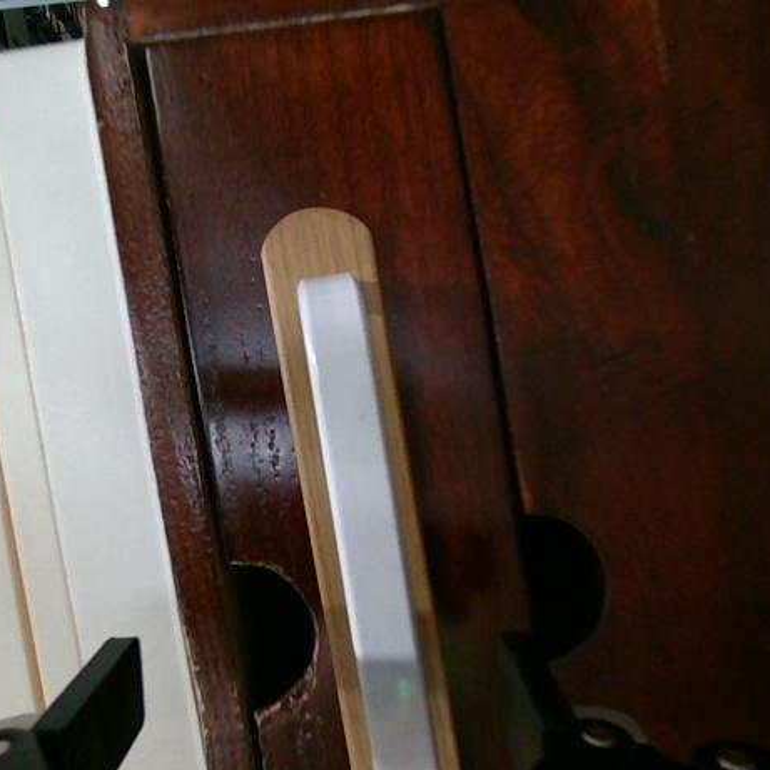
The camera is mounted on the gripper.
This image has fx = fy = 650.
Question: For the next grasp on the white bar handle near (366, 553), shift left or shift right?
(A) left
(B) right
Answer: (B)

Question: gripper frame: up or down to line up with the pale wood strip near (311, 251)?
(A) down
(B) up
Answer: (B)

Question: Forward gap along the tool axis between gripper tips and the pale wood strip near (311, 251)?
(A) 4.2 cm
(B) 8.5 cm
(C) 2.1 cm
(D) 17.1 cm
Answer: (C)

